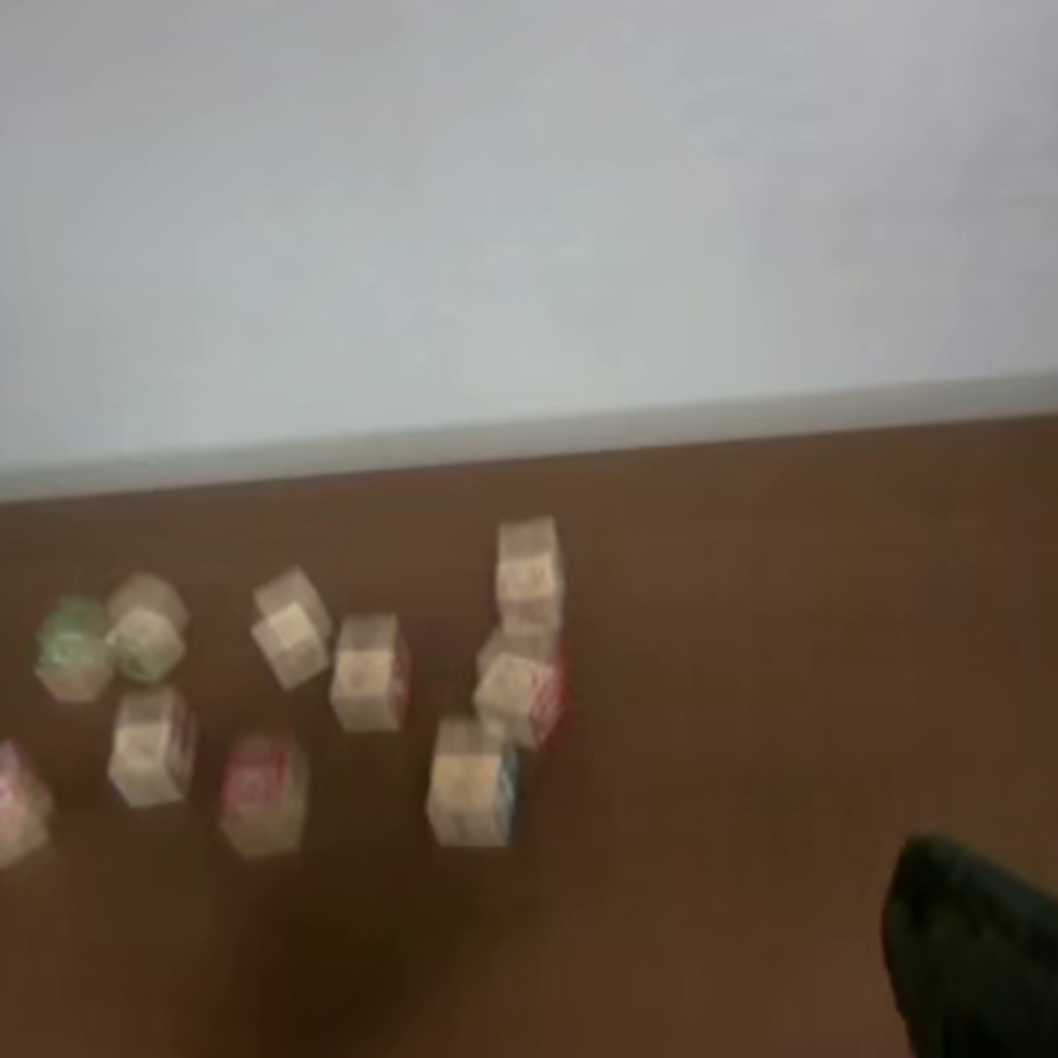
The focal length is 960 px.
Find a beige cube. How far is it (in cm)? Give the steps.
Location: (371, 650)
Endpoints: (370, 615), (370, 730)
Apparent span = 730 - 615 = 115 px
True span ≈ 5.8 cm
Distance = focal length · true span / apparent span = 960 · 5.8 / 115 = 48.4 cm
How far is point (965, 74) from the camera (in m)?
0.448
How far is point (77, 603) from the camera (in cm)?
57.2
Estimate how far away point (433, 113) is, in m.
0.513
